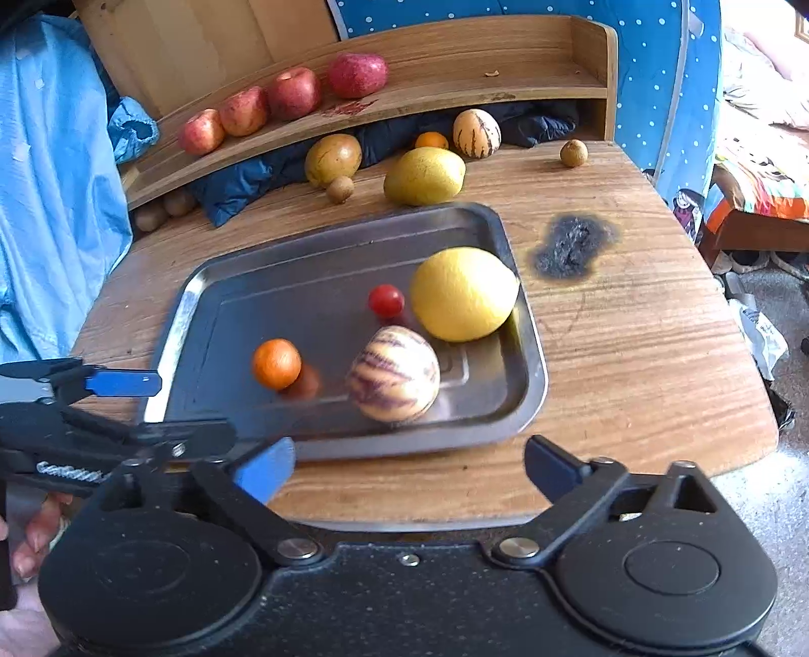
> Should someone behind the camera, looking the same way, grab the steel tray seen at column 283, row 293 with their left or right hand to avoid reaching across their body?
left
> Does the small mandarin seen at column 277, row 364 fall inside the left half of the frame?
yes
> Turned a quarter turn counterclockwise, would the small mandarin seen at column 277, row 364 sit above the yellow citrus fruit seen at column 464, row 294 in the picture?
no
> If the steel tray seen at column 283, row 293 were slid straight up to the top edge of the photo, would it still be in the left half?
yes
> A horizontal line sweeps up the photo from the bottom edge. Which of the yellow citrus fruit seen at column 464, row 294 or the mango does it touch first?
the yellow citrus fruit
